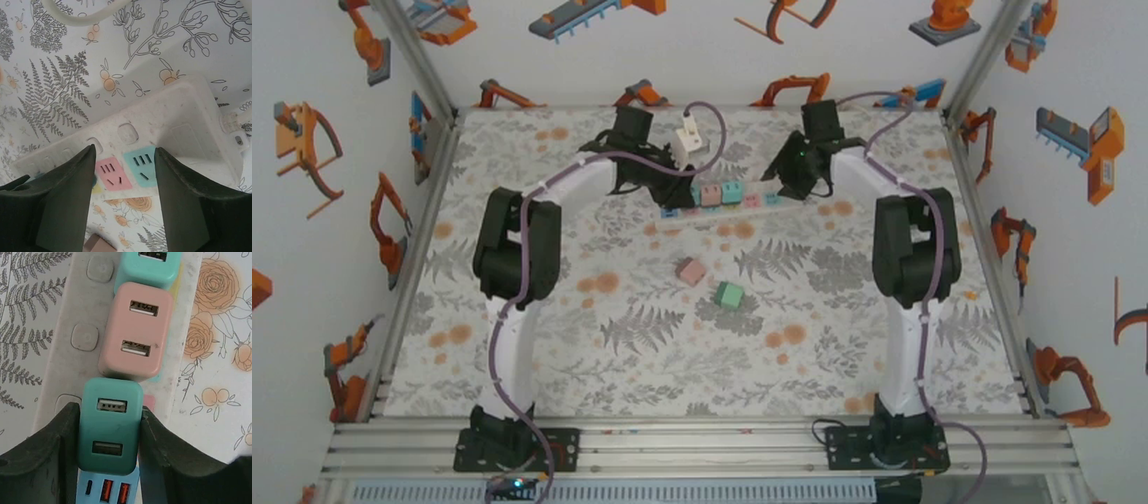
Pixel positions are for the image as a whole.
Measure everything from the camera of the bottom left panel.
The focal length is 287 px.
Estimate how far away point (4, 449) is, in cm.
19.0
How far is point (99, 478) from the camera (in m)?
0.163
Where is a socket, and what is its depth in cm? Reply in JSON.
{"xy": [82, 294], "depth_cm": 16.8}
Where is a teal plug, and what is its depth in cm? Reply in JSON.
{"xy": [108, 435], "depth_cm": 12.0}
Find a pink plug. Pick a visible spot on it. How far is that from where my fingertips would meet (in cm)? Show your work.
Where the fingertips would meet: at (107, 410), depth ≈ 14.9 cm
Pink plug: at (130, 330), depth ≈ 12.3 cm
Ahead = object depth − fingertip depth = 12.3 − 14.9 = -2.6 cm
Right of the fingertips ≈ 1.0 cm
Down from the fingertips ≈ -3.8 cm
Distance = √(ahead² + right² + down²) = √((-2.6)² + 1.0² + (-3.8)²) = 4.7 cm
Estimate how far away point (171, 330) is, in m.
0.171
